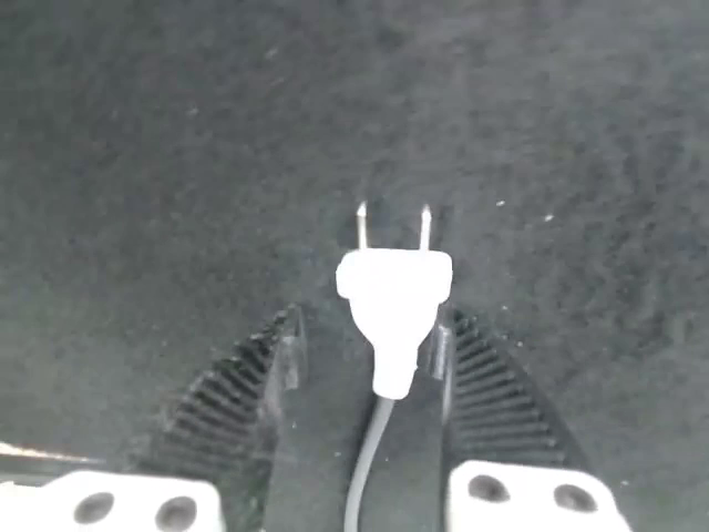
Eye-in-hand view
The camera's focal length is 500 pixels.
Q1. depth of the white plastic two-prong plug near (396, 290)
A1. Approximately 4.4 in.

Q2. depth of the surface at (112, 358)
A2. Approximately 5.0 in.

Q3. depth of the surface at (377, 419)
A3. Approximately 5.3 in.

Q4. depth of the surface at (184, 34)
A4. Approximately 3.8 in.

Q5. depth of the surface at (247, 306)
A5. Approximately 4.8 in.

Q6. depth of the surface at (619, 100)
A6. Approximately 4.0 in.

